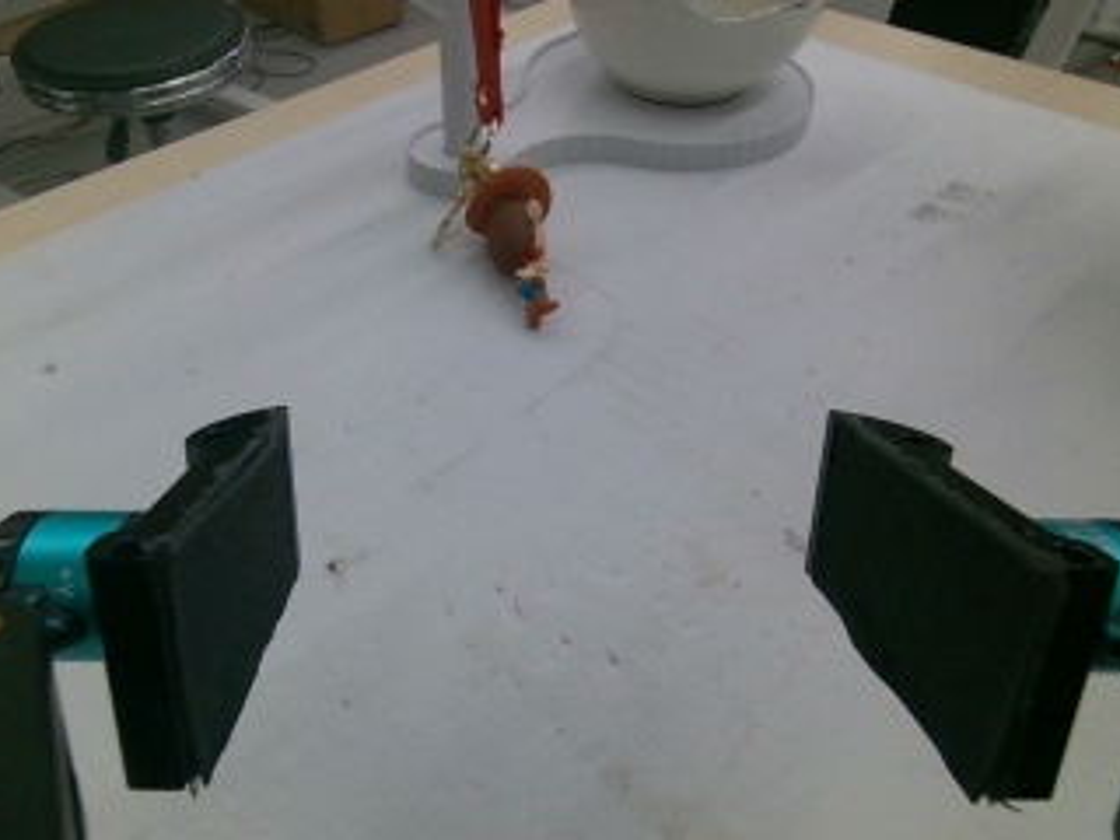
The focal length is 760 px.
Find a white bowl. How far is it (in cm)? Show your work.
Location: (687, 50)
Endpoints: (589, 52), (792, 52)
Apparent size = 792 - 589 = 203 px
True size ~ 10.4 cm
Depth = focal length * true size / apparent size = 760 * 10.4 / 203 = 38.9 cm
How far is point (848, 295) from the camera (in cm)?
32.6
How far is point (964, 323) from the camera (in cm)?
31.3
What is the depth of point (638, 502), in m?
0.253
